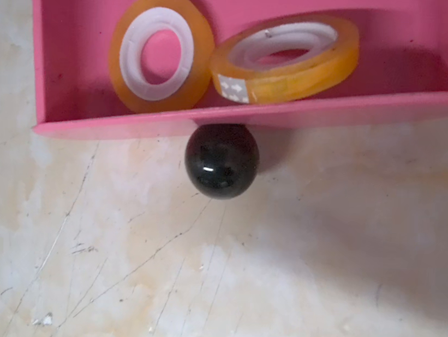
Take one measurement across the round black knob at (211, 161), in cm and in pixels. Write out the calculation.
Actual size: about 2.9 cm
Edges: (185, 161), (258, 161)
Apparent size = 258 - 185 = 73 px
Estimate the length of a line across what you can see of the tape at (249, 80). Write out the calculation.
Actual size: about 5.0 cm
Edges: (211, 71), (358, 47)
Apparent size = sqrt((358 - 211)^2 + (71 - 47)^2) = 149 px
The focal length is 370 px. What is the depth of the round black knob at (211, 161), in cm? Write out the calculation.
Depth = focal length * actual size / apparent size = 370 * 2.9 / 73 = 14.7 cm
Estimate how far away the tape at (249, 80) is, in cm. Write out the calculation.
Depth = focal length * actual size / apparent size = 370 * 5.0 / 149 = 12.4 cm
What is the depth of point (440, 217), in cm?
14.4
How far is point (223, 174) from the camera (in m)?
0.143
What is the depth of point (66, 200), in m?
0.211
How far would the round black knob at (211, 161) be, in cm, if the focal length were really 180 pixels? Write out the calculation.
Depth = focal length * actual size / apparent size = 180 * 2.9 / 73 = 7.2 cm
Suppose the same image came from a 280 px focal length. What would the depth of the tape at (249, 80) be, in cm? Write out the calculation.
Depth = focal length * actual size / apparent size = 280 * 5.0 / 149 = 9.4 cm
